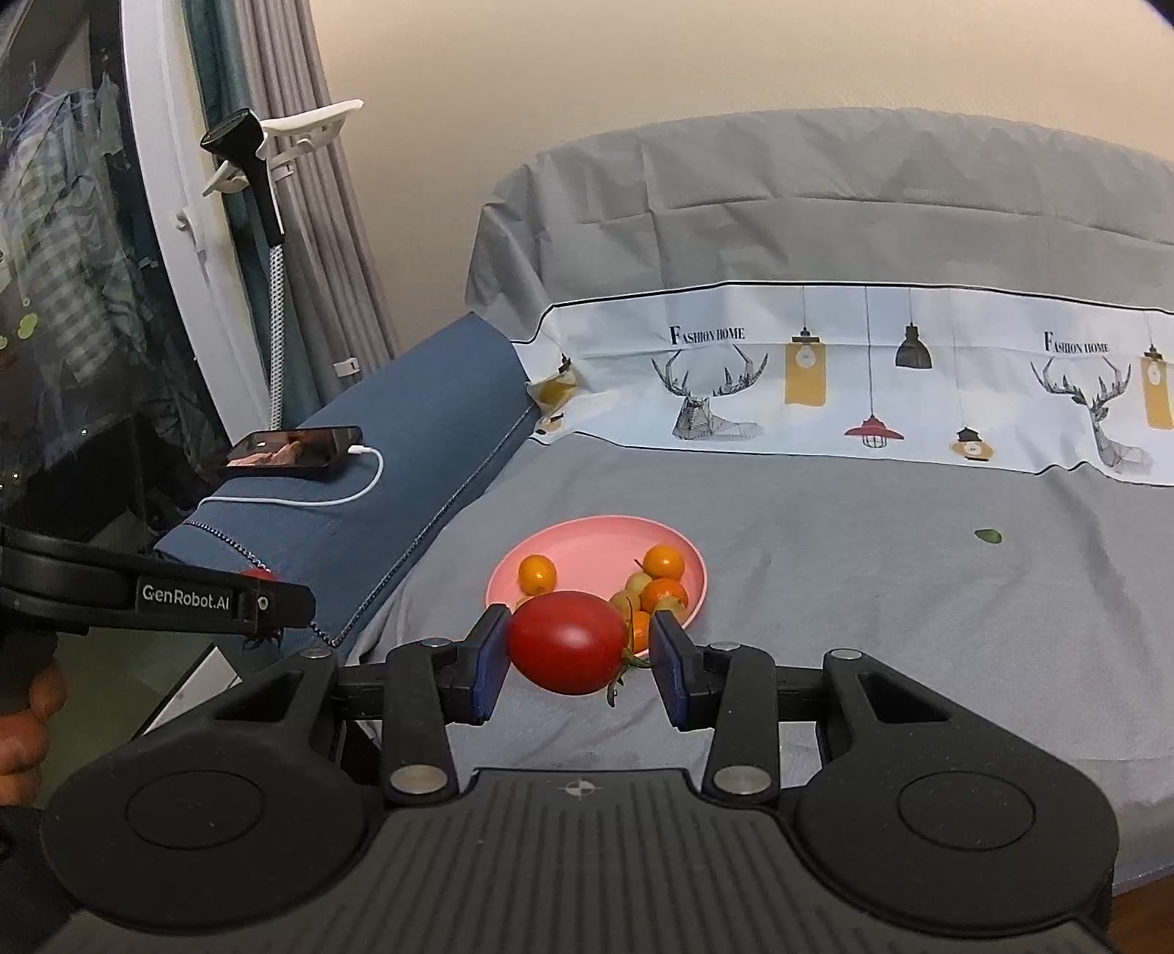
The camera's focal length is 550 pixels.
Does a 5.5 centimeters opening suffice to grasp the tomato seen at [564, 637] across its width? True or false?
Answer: True
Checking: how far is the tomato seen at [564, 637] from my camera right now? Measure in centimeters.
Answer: Roughly 12.9 centimeters.
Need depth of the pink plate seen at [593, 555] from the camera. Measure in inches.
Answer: Around 21.5 inches.
